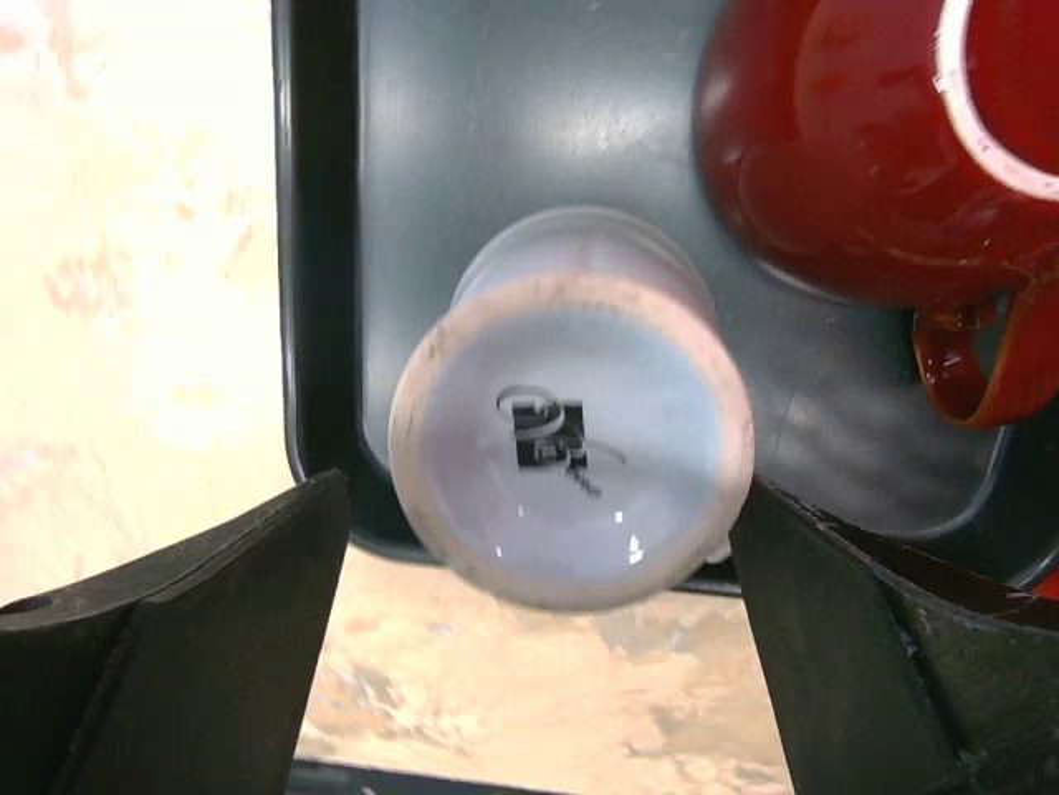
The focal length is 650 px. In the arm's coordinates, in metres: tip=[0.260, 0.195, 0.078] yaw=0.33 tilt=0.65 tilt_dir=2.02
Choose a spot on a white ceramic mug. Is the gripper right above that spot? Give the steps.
White ceramic mug: pixel (571, 438)
Spot straight below the gripper: (536, 485)
Offset right in the image ~ 0.009 m
Offset up in the image ~ 0.019 m
Image right, in the arm's axes = (cos(yaw), sin(yaw)) = (cos(0.33), sin(0.33)) = (0.946, 0.324)
Image up, in the arm's axes = (-sin(yaw), cos(yaw)) = (-0.324, 0.946)
Move = offset right * image right + offset up * image up = 0.009 * (0.946, 0.324) + 0.019 * (-0.324, 0.946) = (0.002, 0.021) m
Goal = tip + move = (0.260, 0.195) + (0.002, 0.021) = (0.262, 0.216) m
Distance to move = sqrt(0.002**2 + 0.021**2) = 0.021 m
Lined up (within 0.02 m)? 0.021 >= 0.02, so no
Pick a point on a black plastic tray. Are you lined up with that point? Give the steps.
Black plastic tray: pixel (498, 133)
Spot straight below the gripper: (536, 485)
Offset right in the image ~ -0.018 m
Offset up in the image ~ 0.087 m
Image right, in the arm's axes = (cos(yaw), sin(yaw)) = (cos(0.33), sin(0.33)) = (0.946, 0.324)
Image up, in the arm's axes = (-sin(yaw), cos(yaw)) = (-0.324, 0.946)
Move = offset right * image right + offset up * image up = -0.018 * (0.946, 0.324) + 0.087 * (-0.324, 0.946) = (-0.045, 0.076) m
Goal = tip + move = (0.260, 0.195) + (-0.045, 0.076) = (0.215, 0.271) m
Distance to move = sqrt((-0.045)**2 + 0.076**2) = 0.088 m
Lined up (within 0.02 m)? 0.088 >= 0.02, so no
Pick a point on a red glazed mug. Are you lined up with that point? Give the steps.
Red glazed mug: pixel (843, 151)
Spot straight below the gripper: (536, 485)
Offset right in the image ~ 0.063 m
Offset up in the image ~ 0.073 m
Image right, in the arm's axes = (cos(yaw), sin(yaw)) = (cos(0.33), sin(0.33)) = (0.946, 0.324)
Image up, in the arm's axes = (-sin(yaw), cos(yaw)) = (-0.324, 0.946)
Move = offset right * image right + offset up * image up = 0.063 * (0.946, 0.324) + 0.073 * (-0.324, 0.946) = (0.036, 0.089) m
Goal = tip + move = (0.260, 0.195) + (0.036, 0.089) = (0.296, 0.284) m
Distance to move = sqrt(0.036**2 + 0.089**2) = 0.096 m
Lined up (within 0.02 m)? 0.096 >= 0.02, so no
